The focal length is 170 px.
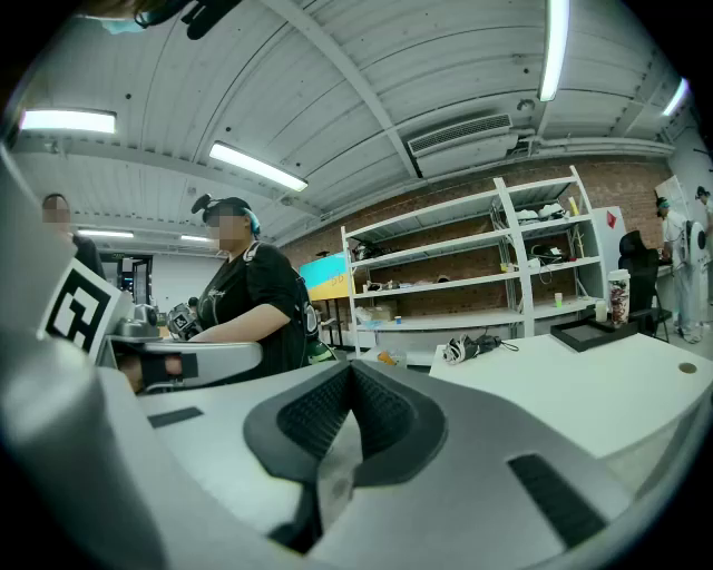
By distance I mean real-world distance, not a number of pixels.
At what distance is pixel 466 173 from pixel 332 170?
1.931 meters

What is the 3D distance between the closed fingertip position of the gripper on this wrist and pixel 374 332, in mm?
2670

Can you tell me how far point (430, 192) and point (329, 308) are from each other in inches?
100.77

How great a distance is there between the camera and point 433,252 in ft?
6.573

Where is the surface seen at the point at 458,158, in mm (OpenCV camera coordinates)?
(1347, -1587, 1697)

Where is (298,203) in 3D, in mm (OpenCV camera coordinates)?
(-1036, -1418, 2836)

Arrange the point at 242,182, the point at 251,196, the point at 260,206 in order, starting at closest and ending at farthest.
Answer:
the point at 242,182, the point at 251,196, the point at 260,206

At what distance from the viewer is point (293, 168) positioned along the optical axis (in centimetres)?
209.3

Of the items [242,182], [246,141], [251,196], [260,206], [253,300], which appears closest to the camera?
[253,300]

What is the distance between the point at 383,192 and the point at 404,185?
1.183 ft

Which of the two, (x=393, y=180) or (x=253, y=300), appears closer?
(x=253, y=300)

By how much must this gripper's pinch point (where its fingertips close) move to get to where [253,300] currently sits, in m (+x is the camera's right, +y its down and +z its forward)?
(-0.334, 0.012, 0.409)

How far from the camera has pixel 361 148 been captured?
1.886m

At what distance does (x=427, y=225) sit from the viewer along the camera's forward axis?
7.268 ft

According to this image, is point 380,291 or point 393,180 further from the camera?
point 393,180

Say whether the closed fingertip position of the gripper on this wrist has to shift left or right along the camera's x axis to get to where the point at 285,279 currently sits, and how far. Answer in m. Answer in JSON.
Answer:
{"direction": "left", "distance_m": 0.236}

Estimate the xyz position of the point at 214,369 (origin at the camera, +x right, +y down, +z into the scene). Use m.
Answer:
(-0.101, 0.064, 0.092)

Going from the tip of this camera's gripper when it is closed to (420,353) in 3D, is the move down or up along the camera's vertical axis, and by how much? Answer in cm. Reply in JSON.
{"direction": "down", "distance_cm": 88.4}

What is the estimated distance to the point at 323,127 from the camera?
59.13 inches

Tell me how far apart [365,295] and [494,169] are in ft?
8.517

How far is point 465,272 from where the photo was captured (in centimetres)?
202.6

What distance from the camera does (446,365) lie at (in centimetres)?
49.1

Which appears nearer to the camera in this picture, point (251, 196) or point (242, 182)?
point (242, 182)

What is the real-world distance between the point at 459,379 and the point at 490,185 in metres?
2.646

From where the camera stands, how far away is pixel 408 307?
8.104 feet

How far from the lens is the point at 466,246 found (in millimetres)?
1869

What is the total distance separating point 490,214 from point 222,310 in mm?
2771
